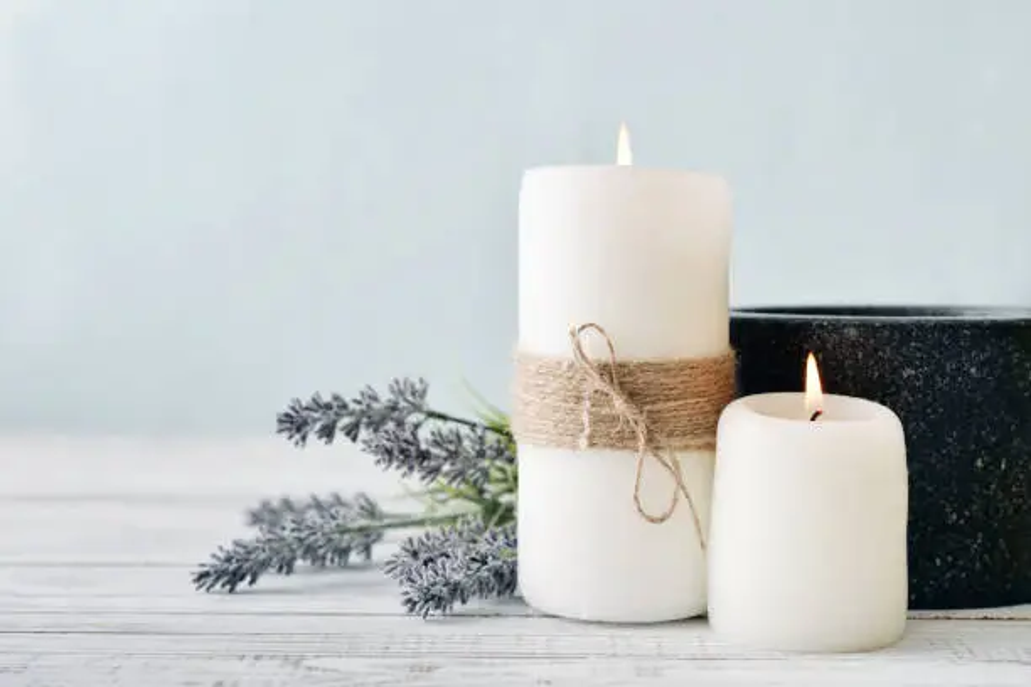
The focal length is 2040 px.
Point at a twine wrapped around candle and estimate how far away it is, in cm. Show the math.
Location: (627, 410)
Endpoints: (516, 388), (715, 423)
Span in pixels = √((715 - 516)² + (423 - 388)²) = 202 px
Actual span ≈ 6.6 cm
Depth = focal length · actual span / span in pixels = 2040 · 6.6 / 202 = 66.7 cm
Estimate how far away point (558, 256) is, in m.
0.663
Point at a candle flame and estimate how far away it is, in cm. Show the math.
Location: (812, 388)
Endpoints: (811, 354), (814, 413)
Span in pixels = √((814 - 811)² + (413 - 354)²) = 59 px
Actual span ≈ 1.9 cm
Depth = focal length · actual span / span in pixels = 2040 · 1.9 / 59 = 65.7 cm
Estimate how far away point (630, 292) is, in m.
0.658
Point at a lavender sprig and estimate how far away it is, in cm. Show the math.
Location: (363, 524)
Endpoints: (194, 575), (514, 484)
Span in pixels = √((514 - 194)² + (575 - 484)²) = 333 px
Actual span ≈ 12.2 cm
Depth = focal length · actual span / span in pixels = 2040 · 12.2 / 333 = 74.7 cm
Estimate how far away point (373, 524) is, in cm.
76.9
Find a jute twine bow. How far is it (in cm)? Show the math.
Location: (630, 421)
Endpoints: (573, 325), (703, 548)
Span in pixels = √((703 - 573)² + (548 - 325)²) = 258 px
Actual span ≈ 8.3 cm
Depth = focal length · actual span / span in pixels = 2040 · 8.3 / 258 = 65.6 cm
